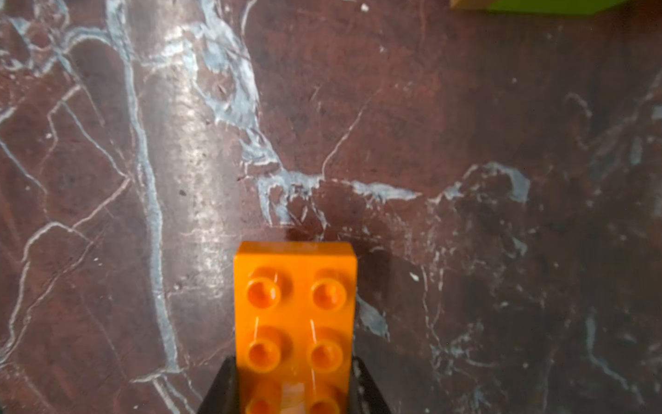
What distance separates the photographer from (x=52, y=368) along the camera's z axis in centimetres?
14.4

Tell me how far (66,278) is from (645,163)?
0.826 feet

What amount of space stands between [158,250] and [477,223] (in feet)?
0.459

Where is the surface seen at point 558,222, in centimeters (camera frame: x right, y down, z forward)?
(9.0, 0.5, 13.9)

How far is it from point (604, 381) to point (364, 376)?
0.126 metres

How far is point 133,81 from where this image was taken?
12.4 centimetres

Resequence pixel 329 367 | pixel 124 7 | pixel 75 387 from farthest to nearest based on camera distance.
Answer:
pixel 75 387 → pixel 124 7 → pixel 329 367

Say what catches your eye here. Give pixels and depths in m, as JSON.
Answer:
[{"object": "table", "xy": [478, 139], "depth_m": 0.133}]

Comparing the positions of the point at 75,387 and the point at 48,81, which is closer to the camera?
the point at 48,81

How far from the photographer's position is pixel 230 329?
14.2 centimetres

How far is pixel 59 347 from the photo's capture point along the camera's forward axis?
0.142 meters

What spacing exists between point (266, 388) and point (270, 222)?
6.5 centimetres

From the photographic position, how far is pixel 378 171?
0.436 ft

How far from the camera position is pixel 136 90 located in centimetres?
12.4

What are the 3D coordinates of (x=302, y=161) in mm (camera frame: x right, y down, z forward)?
(-13, -18, 131)

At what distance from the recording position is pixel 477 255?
0.140 meters

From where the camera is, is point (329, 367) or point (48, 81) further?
point (48, 81)

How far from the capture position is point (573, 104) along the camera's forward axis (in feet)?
0.433
